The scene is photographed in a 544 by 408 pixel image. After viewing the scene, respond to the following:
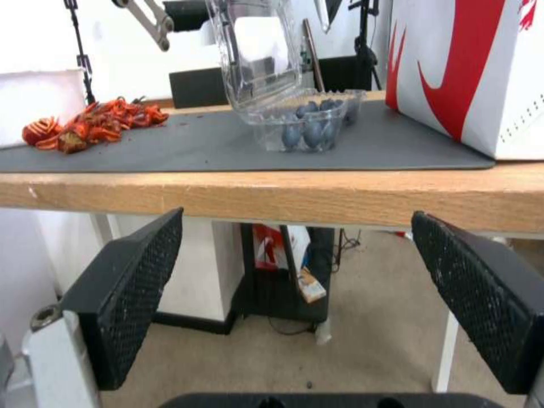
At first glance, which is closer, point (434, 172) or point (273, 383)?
point (434, 172)

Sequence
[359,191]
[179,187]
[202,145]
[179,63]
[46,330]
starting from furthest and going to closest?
[179,63] > [202,145] > [179,187] > [359,191] > [46,330]

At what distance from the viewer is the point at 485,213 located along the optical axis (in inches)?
6.41

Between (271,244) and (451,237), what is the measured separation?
45.92 inches

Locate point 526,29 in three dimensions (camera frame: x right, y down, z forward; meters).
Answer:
(0.160, -0.084, 0.173)

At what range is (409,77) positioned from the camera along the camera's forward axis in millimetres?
331

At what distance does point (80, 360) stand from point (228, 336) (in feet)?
4.029

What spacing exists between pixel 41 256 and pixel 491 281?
1757 millimetres

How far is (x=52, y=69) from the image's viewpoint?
0.462 meters

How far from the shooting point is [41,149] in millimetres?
413

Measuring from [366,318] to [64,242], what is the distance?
149.9cm

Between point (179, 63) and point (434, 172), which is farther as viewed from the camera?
point (179, 63)

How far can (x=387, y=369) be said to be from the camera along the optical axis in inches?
40.20

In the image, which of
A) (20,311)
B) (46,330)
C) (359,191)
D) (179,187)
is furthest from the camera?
(20,311)

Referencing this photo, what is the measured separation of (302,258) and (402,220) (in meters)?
1.163

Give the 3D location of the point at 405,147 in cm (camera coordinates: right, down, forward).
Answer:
(11.9, -4.0, 24.7)

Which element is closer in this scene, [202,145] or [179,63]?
[202,145]

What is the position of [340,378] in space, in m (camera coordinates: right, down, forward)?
(0.245, 0.476, 1.006)

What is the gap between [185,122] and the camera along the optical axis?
20.72 inches

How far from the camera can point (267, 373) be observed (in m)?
1.051

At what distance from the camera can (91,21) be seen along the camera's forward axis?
92.5 centimetres

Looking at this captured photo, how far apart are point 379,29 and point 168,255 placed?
2.594 m

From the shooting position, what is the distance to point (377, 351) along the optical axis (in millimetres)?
1089
